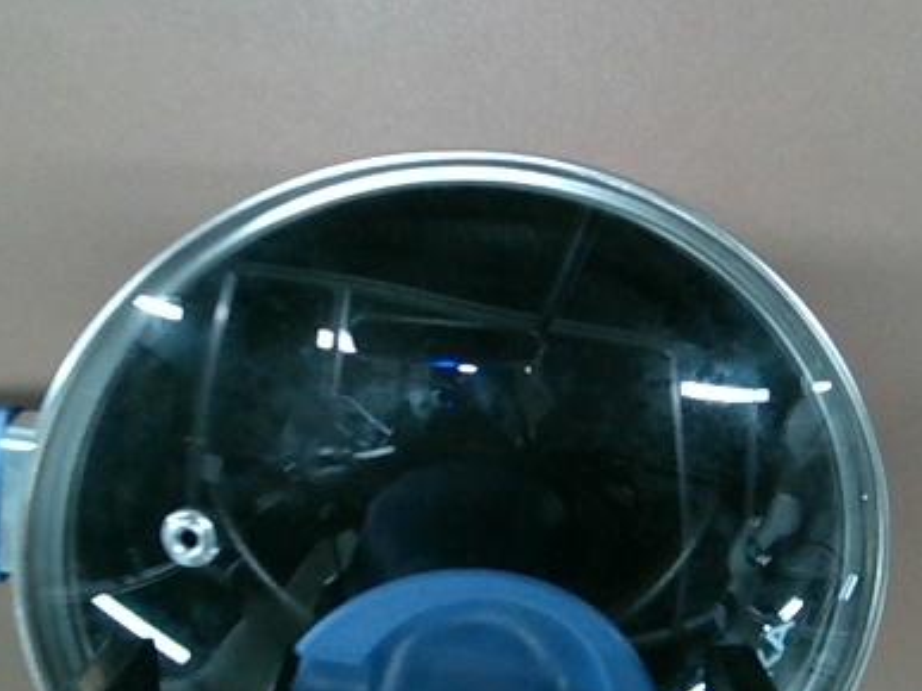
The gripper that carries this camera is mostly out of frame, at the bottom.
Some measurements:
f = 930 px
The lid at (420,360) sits 6 centimetres from the gripper's fingertips.
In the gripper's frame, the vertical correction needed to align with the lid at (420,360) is 5 centimetres up.
